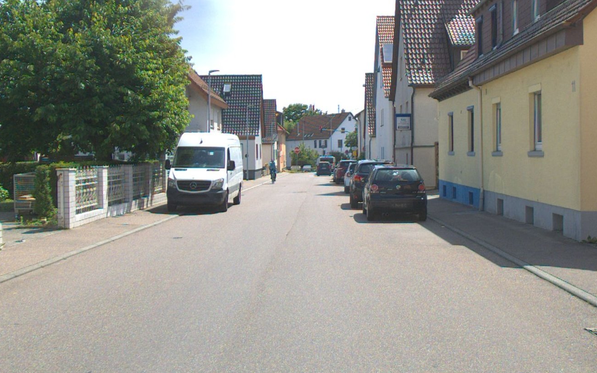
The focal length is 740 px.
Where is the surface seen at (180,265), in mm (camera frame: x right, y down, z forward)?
(-1814, 1155, 11500)

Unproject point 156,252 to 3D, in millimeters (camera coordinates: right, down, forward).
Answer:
(-2551, 1138, 13417)

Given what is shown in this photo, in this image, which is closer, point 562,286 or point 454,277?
point 562,286

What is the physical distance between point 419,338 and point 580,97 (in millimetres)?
8350

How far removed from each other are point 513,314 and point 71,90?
62.0ft

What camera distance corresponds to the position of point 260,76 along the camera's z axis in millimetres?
71955

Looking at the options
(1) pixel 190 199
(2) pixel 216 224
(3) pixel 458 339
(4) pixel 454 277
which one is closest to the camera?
(3) pixel 458 339

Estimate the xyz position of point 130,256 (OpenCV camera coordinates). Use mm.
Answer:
(-2921, 1161, 12974)

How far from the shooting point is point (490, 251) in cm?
1262

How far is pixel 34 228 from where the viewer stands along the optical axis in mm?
18122

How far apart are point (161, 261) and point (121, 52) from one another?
12259 millimetres

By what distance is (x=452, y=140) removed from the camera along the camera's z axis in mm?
26589

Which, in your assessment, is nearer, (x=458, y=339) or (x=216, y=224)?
(x=458, y=339)

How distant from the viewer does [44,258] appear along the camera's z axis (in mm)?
12702

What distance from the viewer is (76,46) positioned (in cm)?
2144

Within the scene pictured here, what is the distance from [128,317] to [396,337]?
113 inches

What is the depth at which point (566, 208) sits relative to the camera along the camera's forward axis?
14.2m

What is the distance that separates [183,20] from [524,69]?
14314 millimetres

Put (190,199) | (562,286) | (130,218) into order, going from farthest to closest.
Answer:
1. (190,199)
2. (130,218)
3. (562,286)

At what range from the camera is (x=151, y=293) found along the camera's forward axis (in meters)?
8.95

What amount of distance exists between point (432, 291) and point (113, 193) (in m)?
15.5

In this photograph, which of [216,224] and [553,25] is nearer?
[553,25]

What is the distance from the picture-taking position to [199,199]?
78.3 ft
